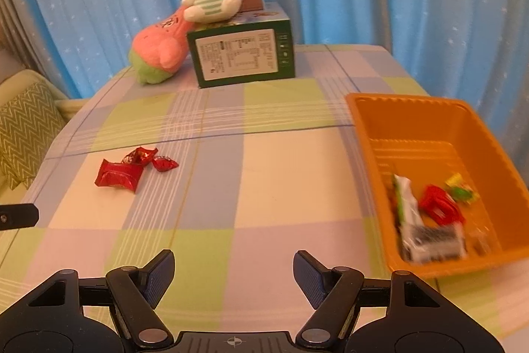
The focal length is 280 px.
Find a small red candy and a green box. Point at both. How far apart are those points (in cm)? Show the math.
Small red candy: pixel (163, 164), depth ≈ 39.9 cm
Green box: pixel (250, 47), depth ≈ 50.1 cm
Difference in the image plane ≈ 27.7 cm
Depth difference = 50.1 − 39.9 = 10.2 cm
Total distance = √(difference in the image plane² + depth difference²) = √(27.7² + 10.2²) = 29.5 cm
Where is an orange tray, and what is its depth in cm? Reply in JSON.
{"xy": [425, 140], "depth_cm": 35.7}
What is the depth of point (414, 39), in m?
0.642
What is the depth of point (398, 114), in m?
0.347
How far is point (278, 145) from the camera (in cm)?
40.6
